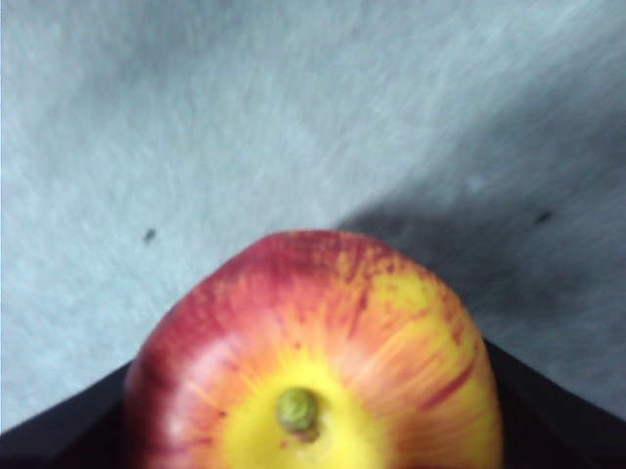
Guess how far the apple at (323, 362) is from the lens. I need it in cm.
Around 6.6 centimetres.
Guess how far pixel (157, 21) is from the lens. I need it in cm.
Around 13.9 centimetres.
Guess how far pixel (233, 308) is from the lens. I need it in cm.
Around 7.0 centimetres.
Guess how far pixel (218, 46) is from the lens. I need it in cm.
Around 13.7 centimetres.
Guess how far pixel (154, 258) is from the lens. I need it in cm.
Around 14.4 centimetres.
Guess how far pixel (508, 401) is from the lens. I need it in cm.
Around 8.6 centimetres.
